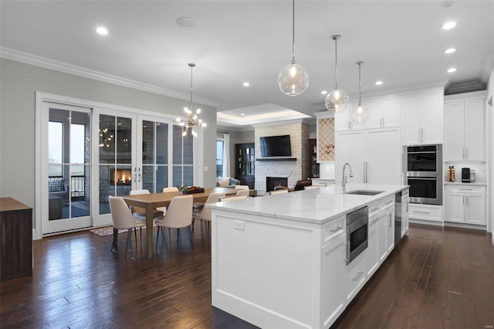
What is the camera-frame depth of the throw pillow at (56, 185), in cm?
458.6
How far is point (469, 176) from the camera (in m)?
5.38
